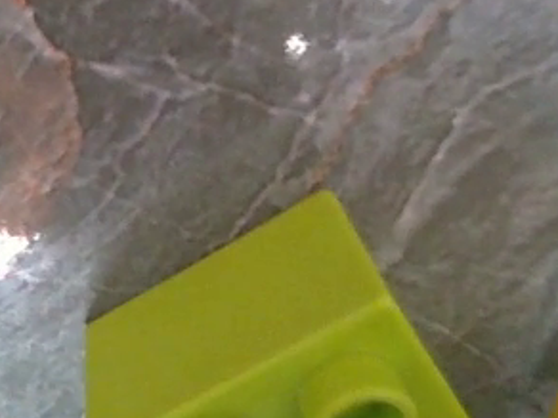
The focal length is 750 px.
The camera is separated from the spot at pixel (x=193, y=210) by 0.078 meters.
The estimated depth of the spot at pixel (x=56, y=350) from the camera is 0.084 meters.
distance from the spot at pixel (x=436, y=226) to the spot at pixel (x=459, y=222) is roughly 0.003 meters
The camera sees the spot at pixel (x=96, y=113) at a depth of 0.070 meters.
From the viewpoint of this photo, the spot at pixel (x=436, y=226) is 0.086 meters away.
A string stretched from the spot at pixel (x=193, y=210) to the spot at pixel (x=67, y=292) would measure 0.017 meters.
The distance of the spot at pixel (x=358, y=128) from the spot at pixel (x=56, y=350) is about 0.042 meters.
